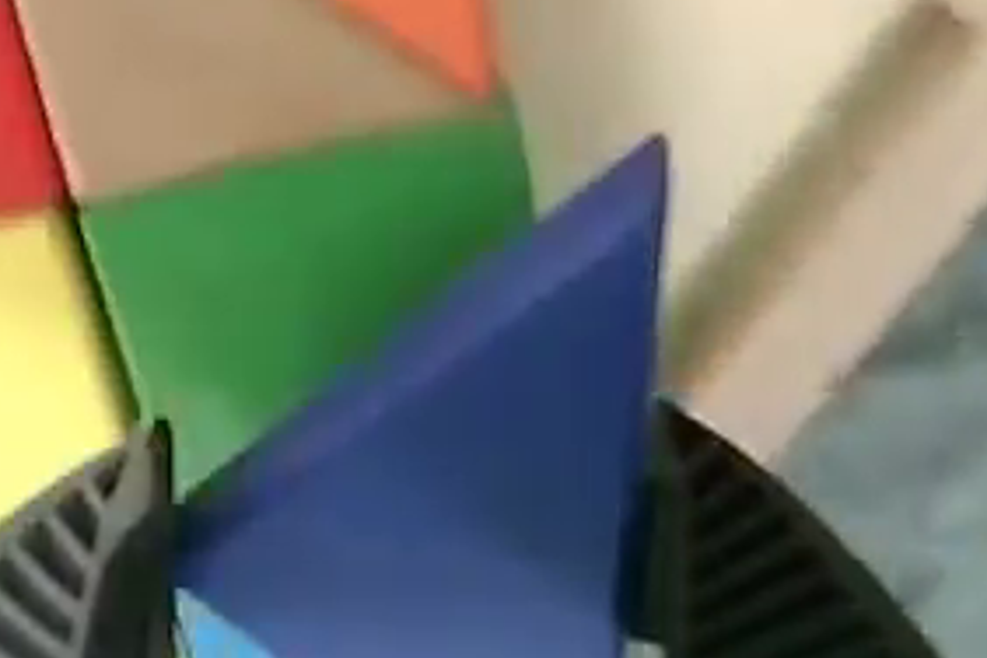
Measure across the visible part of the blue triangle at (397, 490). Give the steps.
Physical span ≈ 3.0 cm
Edges: (226, 472), (626, 515)
Apparent span = sqrt((626 - 226)^2 + (515 - 472)^2) = 402 px
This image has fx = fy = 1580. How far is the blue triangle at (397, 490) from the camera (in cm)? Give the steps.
Distance from the camera = focal length * physical span / apparent span = 1580 * 3.0 / 402 = 11.8 cm
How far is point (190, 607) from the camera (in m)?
0.140
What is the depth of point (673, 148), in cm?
13.2
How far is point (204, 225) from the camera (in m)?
0.129
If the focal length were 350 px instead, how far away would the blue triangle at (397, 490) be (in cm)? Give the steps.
Distance from the camera = focal length * physical span / apparent span = 350 * 3.0 / 402 = 2.6 cm
